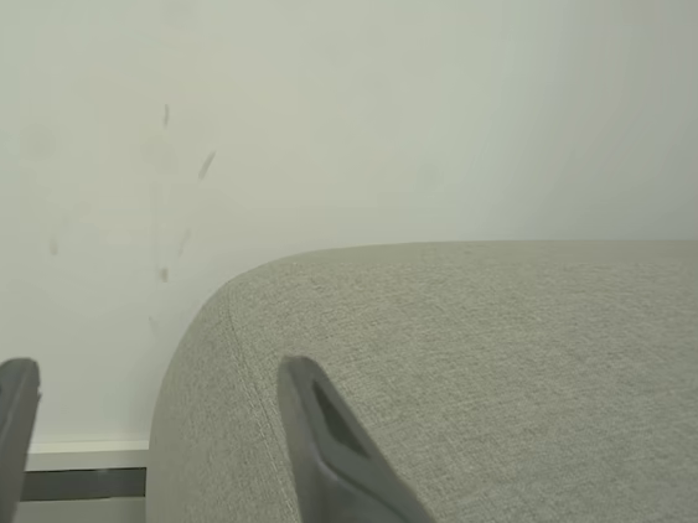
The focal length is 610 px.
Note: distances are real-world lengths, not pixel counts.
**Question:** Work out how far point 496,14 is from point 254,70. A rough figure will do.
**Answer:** The distance is about 18cm.

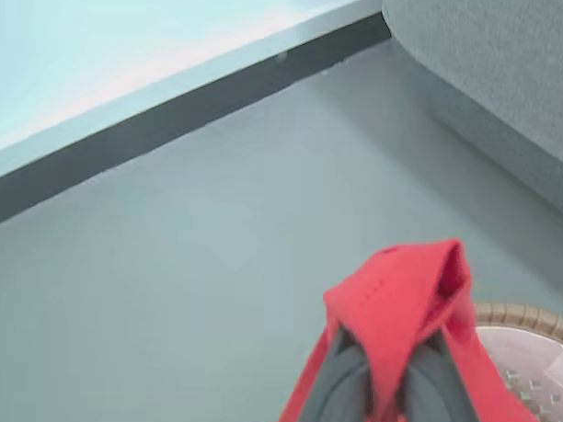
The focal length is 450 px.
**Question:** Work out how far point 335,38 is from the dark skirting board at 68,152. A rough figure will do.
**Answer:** The distance is about 29cm.

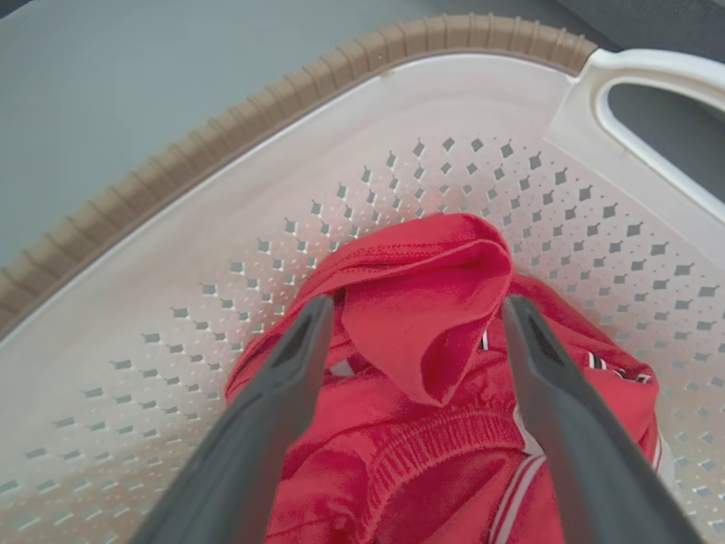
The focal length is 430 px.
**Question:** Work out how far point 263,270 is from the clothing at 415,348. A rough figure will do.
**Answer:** The distance is about 7cm.

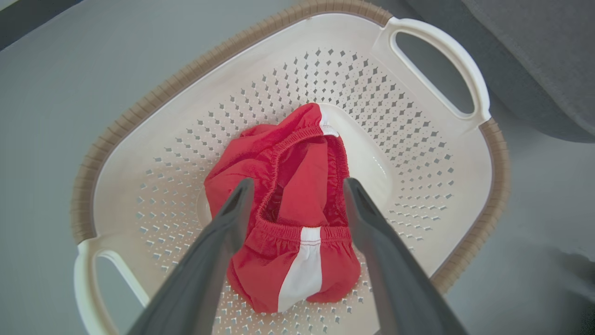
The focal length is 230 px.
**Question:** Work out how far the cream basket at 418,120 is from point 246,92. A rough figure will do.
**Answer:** The distance is about 18cm.

